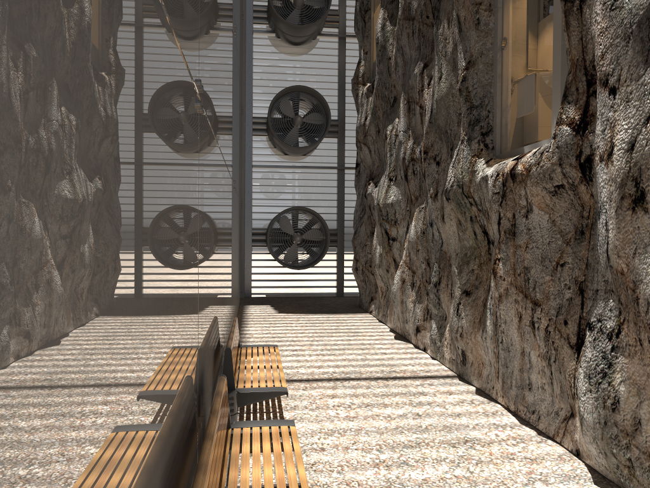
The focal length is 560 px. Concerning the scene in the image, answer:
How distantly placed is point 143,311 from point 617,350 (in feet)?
11.2

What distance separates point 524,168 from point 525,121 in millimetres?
1352

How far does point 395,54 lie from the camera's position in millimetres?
9984

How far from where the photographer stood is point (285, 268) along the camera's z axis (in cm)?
1568

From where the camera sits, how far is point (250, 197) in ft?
50.5

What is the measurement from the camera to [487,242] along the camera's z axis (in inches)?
251

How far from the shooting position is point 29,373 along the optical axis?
0.80m

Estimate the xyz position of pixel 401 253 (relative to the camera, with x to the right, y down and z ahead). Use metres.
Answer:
(1.34, 0.16, 9.84)

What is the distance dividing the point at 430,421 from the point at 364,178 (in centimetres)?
890

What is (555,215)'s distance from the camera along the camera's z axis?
487cm

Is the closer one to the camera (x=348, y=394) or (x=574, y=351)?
(x=574, y=351)

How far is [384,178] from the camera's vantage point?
1060 cm

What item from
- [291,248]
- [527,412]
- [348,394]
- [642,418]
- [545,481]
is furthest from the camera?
[291,248]

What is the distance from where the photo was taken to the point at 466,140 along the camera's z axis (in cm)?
651

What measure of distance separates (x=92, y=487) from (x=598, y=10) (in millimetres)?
4496

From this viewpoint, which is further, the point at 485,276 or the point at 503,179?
the point at 485,276

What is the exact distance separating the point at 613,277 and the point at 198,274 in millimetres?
2802

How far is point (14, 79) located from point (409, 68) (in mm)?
9073

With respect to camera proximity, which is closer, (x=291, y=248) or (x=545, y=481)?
(x=545, y=481)

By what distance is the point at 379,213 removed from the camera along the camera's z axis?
1046 cm

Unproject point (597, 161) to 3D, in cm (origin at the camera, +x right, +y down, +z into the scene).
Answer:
(199, -60, 411)

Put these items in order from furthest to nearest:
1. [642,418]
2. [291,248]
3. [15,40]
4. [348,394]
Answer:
[291,248], [348,394], [642,418], [15,40]

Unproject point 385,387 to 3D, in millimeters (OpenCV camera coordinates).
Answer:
(691, 1638, 6414)
